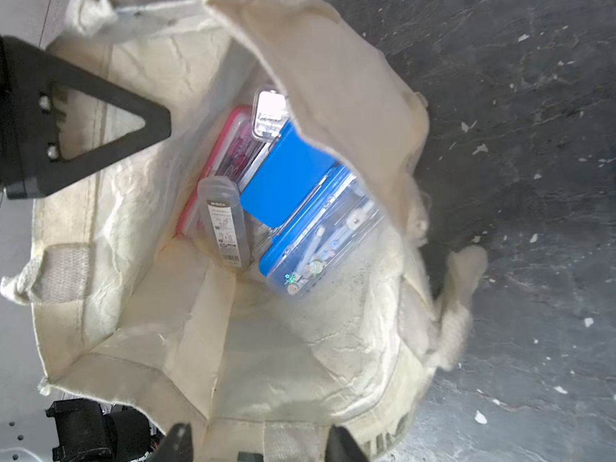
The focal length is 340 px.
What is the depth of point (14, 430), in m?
0.359
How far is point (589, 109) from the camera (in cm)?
25.6
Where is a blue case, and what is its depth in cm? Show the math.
Pixel: (292, 170)
Endpoints: (263, 162), (305, 197)
Size in the image = sqrt((305 - 263)**2 + (197 - 162)**2) = 55 px
Physical size ~ 4.9 cm
Depth = focal length * physical size / size in the image = 340 * 4.9 / 55 = 30.3 cm
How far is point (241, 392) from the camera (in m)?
0.274
